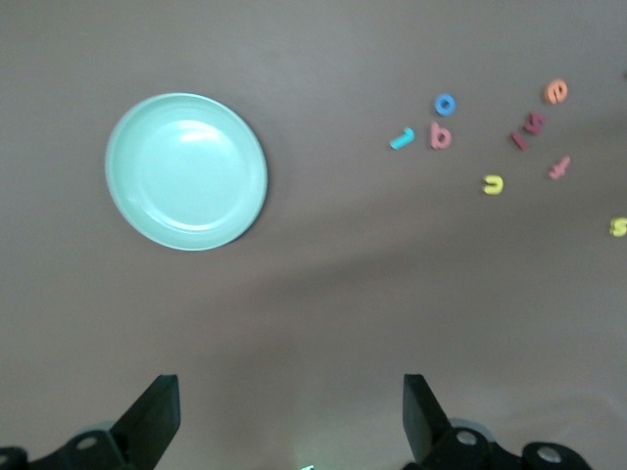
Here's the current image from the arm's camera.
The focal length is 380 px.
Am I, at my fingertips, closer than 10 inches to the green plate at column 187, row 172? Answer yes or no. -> No.
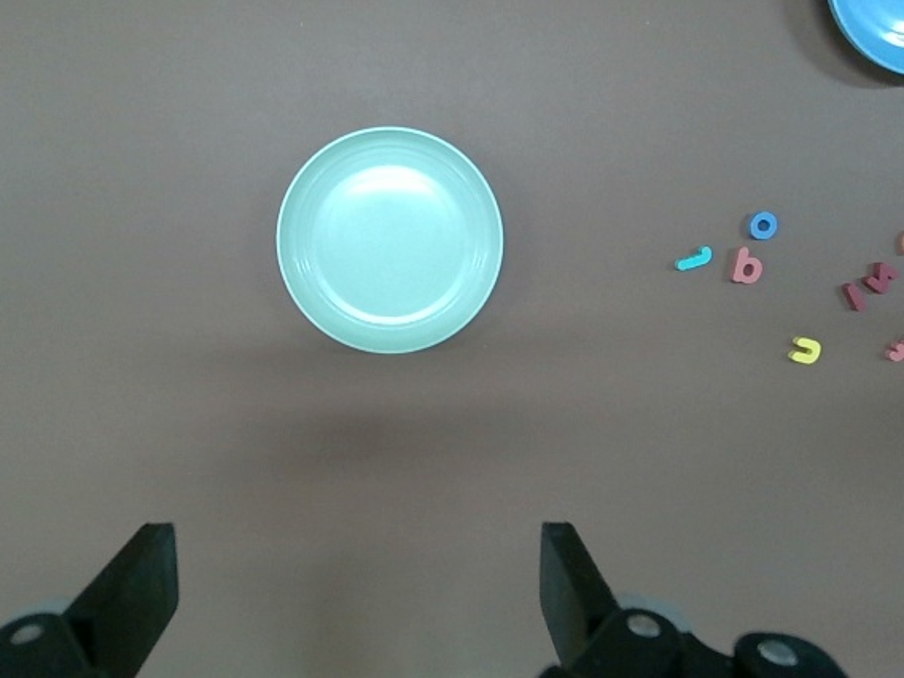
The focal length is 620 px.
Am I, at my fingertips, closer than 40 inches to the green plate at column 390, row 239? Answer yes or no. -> Yes.
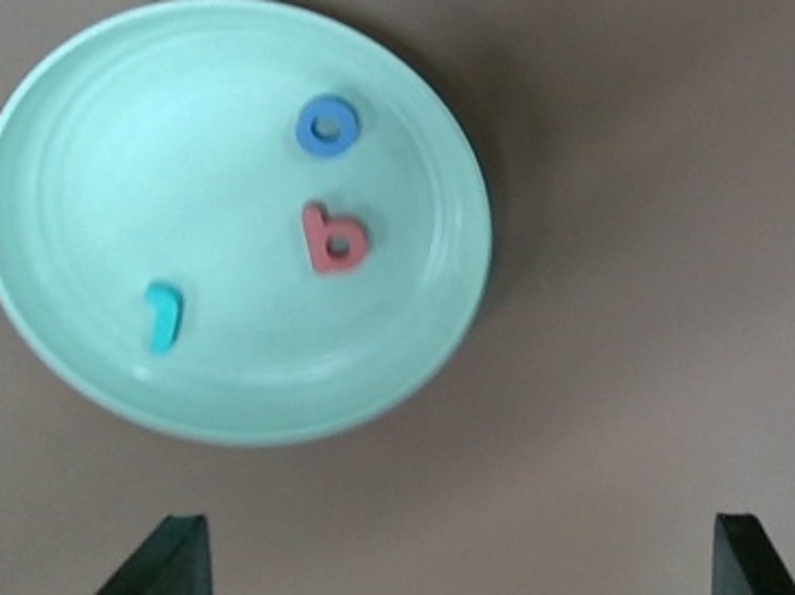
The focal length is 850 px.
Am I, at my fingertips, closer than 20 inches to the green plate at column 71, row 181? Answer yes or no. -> Yes.
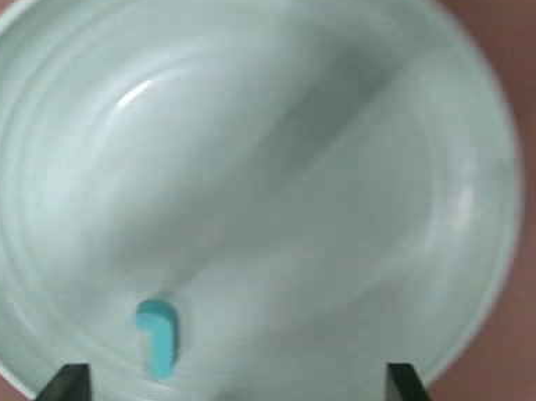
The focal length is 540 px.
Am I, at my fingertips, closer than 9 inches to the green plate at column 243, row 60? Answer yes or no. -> Yes.
